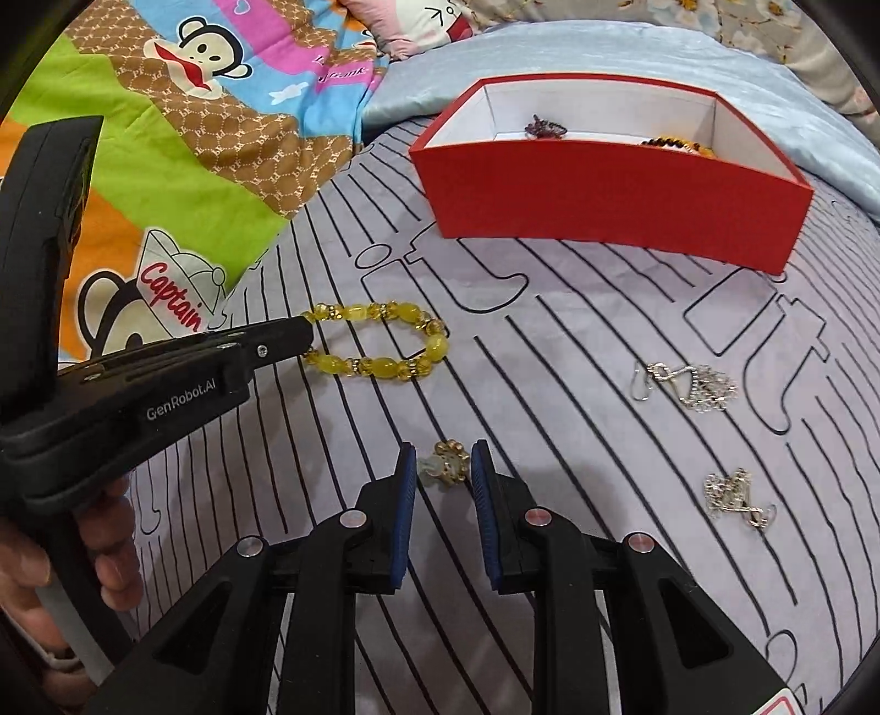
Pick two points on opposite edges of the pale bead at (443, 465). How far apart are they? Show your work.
True size ≈ 1.8 cm
Edges: (442, 483), (445, 441)
Size in the image = √((445 − 442)² + (483 − 441)²) = 42 px
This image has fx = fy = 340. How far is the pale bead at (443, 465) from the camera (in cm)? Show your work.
Distance = focal length × true size ÷ size in the image = 340 × 1.8 ÷ 42 = 14.6 cm
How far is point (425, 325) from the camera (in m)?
0.18
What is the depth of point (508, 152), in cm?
14.1
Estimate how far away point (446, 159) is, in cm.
15.5
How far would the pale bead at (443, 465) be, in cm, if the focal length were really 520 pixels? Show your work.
Distance = focal length × true size ÷ size in the image = 520 × 1.8 ÷ 42 = 22.3 cm
